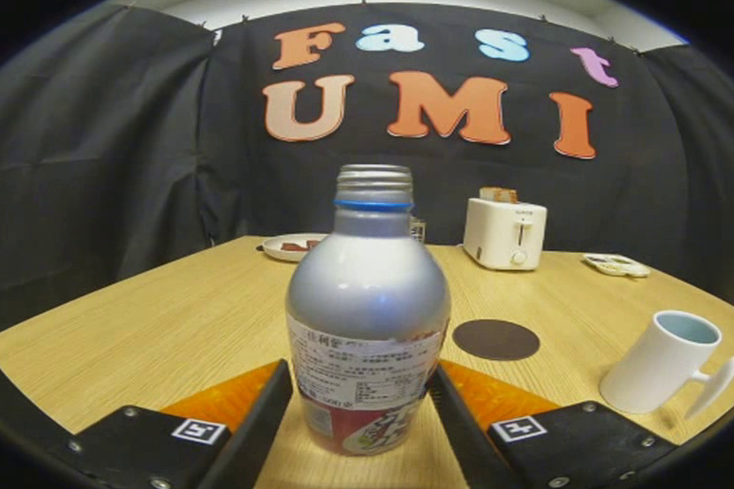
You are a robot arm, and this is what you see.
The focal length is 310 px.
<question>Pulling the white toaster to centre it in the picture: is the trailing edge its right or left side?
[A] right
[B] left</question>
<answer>[A] right</answer>
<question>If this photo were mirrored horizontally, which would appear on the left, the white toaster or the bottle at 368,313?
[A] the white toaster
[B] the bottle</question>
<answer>[A] the white toaster</answer>
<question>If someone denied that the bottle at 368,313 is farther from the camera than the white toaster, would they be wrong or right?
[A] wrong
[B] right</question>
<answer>[B] right</answer>
